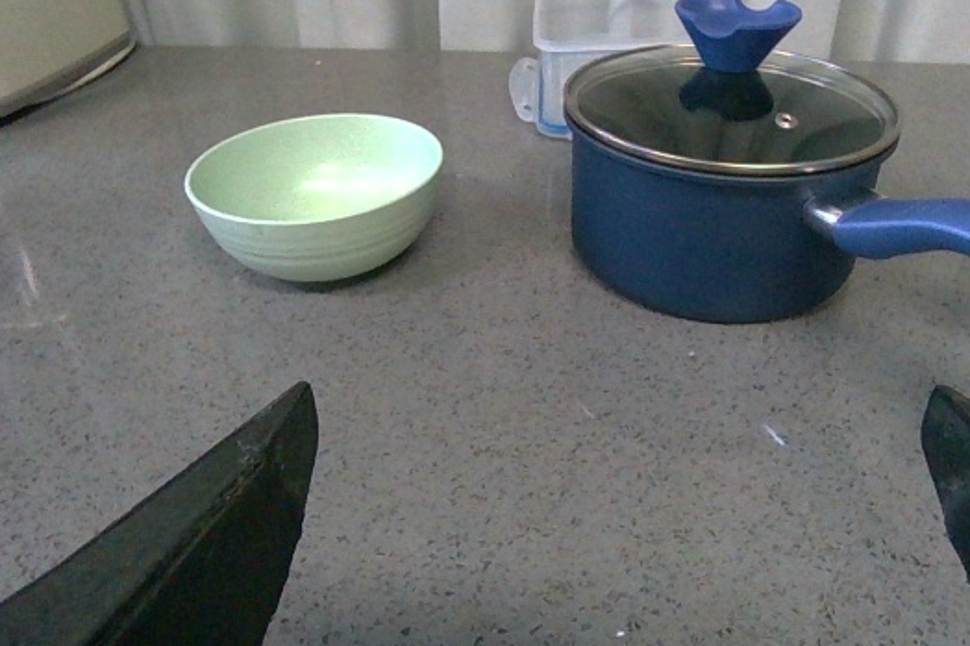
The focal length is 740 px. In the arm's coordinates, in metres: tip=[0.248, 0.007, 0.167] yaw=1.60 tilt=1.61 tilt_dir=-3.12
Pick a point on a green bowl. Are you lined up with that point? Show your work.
Green bowl: pixel (315, 197)
Spot straight below the gripper: below the picture
Error right in the picture ~ -0.150 m
Error up in the picture ~ 0.328 m
Picture right, in the arm's axes = (cos(yaw), sin(yaw)) = (cos(1.60), sin(1.60)) = (-0.029, 1.000)
Picture up, in the arm's axes = (-sin(yaw), cos(yaw)) = (-1.000, -0.029)
Move = error right * picture right + error up * picture up = -0.150 * (-0.029, 1.000) + 0.328 * (-1.000, -0.029) = (-0.324, -0.160) m
Target = tip + move = (0.248, 0.007) + (-0.324, -0.160) = (-0.076, -0.153) m
Distance to move = sqrt((-0.324)**2 + (-0.160)**2) = 0.361 m
Lined up (within 0.02 m)? 0.361 >= 0.02, so no
